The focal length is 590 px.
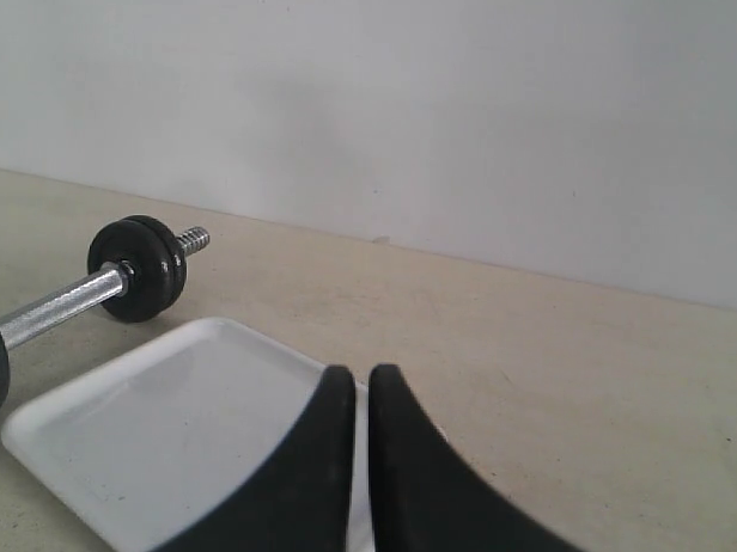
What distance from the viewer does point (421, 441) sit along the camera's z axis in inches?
3.45

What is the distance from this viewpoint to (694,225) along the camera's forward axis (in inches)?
23.26

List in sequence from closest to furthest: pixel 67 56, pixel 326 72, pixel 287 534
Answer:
pixel 287 534
pixel 326 72
pixel 67 56

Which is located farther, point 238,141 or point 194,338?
point 238,141

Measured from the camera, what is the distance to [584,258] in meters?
0.648

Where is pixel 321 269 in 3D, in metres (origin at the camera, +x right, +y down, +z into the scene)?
(-0.053, -0.008, 0.659)

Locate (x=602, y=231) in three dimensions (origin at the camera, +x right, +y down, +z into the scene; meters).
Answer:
(0.249, -0.048, 0.627)

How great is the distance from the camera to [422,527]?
0.066 meters

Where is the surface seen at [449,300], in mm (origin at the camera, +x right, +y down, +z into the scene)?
(83, 25, 608)

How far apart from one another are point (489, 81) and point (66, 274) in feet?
1.579

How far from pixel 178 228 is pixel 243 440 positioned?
404 millimetres

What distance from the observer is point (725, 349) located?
54.8 centimetres

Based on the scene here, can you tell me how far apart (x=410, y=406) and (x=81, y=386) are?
0.416m

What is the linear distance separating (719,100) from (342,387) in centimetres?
56.8

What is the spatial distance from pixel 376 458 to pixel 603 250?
1.972ft

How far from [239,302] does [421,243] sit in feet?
0.791

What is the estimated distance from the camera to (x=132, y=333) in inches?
20.61

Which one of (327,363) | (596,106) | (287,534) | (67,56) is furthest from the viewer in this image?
(67,56)

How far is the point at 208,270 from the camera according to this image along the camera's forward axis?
64.3 cm

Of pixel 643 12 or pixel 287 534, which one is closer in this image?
pixel 287 534

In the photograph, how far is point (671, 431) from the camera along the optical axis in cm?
44.3

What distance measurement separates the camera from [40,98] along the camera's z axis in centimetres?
83.4

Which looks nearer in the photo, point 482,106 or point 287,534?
point 287,534
